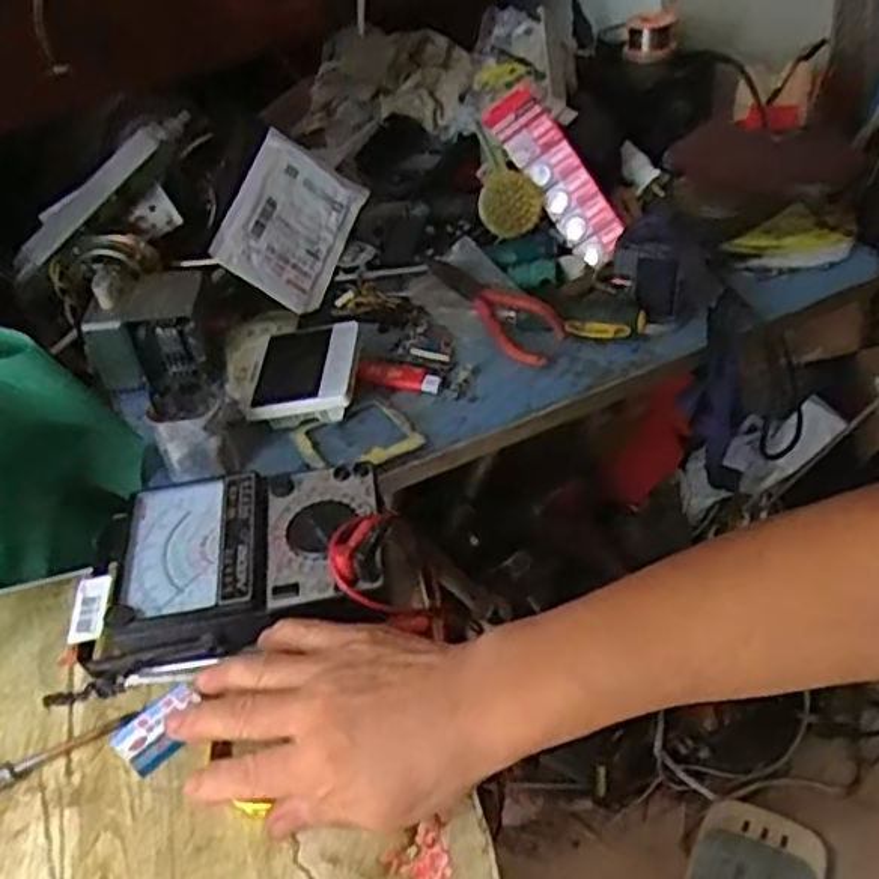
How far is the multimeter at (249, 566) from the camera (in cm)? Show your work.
Edge pixels: (88, 661), (363, 614)
Real size: about 17.8 cm
Apparent size = sqrt((363 - 88)^2 + (661 - 614)^2) = 279 px
Focal length: about 880 px
Depth = focal length * real size / apparent size = 880 * 17.8 / 279 = 56.1 cm
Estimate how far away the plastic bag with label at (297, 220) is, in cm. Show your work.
Edge pixels: (321, 162), (257, 289)
Real size: about 13.1 cm
Apparent size = sqrt((321 - 257)^2 + (289 - 162)^2) = 142 px
Depth = focal length * real size / apparent size = 880 * 13.1 / 142 = 81.2 cm
